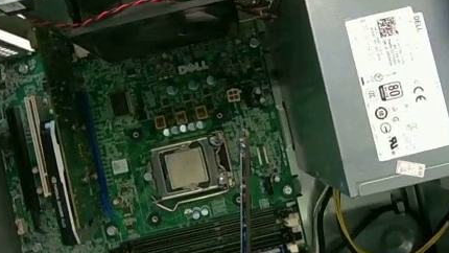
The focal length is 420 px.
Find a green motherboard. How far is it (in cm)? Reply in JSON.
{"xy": [122, 150], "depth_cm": 36.1}
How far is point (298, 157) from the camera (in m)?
0.359
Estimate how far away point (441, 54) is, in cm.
22.3
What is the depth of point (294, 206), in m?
0.356
